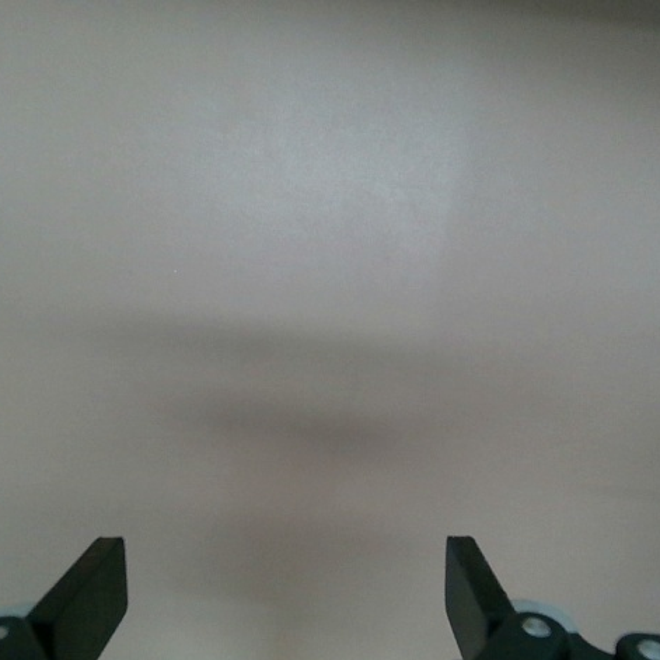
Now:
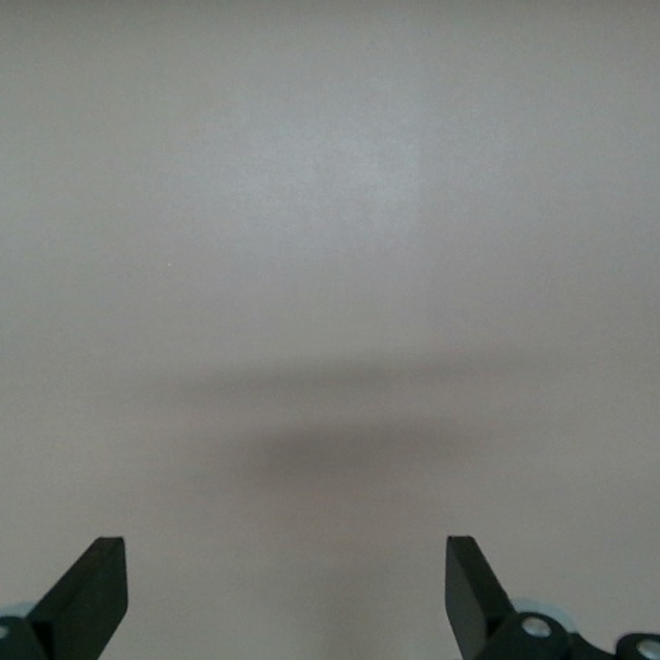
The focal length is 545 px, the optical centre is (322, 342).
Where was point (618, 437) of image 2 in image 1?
[578, 518]
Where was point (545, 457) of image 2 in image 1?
[508, 526]
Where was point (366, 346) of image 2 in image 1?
[359, 393]
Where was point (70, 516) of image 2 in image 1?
[21, 510]
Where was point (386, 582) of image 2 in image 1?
[333, 620]
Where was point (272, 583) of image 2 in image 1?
[220, 606]
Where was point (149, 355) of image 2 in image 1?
[137, 362]
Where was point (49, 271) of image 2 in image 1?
[46, 256]
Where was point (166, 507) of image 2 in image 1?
[125, 517]
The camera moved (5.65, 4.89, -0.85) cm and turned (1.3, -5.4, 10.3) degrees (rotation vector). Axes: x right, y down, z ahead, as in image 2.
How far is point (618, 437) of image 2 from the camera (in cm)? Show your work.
Match in image 1: (578, 518)
Lens distortion: small
Corrected for the turn = (578, 518) rotated by (-1.3, 5.4, -10.3) degrees = (677, 485)
Shift in x = 677 - 618 = 59 px
Pixels from centre = 677 - 322 = 355 px
Depth = (focal length * move right - pixels from centre * move ahead) / shift = (545 * 5.65 - 355 * (-0.85)) / 59 = (3079.25 - (-301.75)) / 59 = 3381 / 59 = 57.3 cm
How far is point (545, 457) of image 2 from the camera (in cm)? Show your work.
Match in image 1: (508, 526)
Lens distortion: small
Corrected for the turn = (508, 526) rotated by (-1.3, 5.4, -10.3) degrees = (602, 505)
Shift in x = 602 - 545 = 57 px
Pixels from centre = 602 - 322 = 280 px
Depth = (focal length * move right - pixels from centre * move ahead) / shift = (545 * 5.65 - 280 * (-0.85)) / 57 = (3079.25 - (-238)) / 57 = 3317.25 / 57 = 58.2 cm
